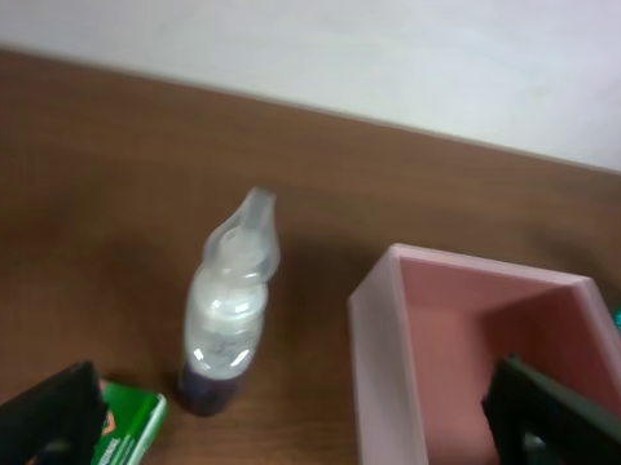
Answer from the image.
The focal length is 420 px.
Query: Would a rule saying the gripper must be to the left of the soap bar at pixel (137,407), in the camera's view, be satisfied?
Result: No.
Query: If a gradient fades the image to black at its bottom edge, which of the soap bar or the soap bottle at pixel (241,257) would be dimmed more?
Result: The soap bar.
Query: Which way should I push the soap bottle at pixel (241,257) to get it farther from the soap bar: left or right, from the camera's view?
Result: Right.
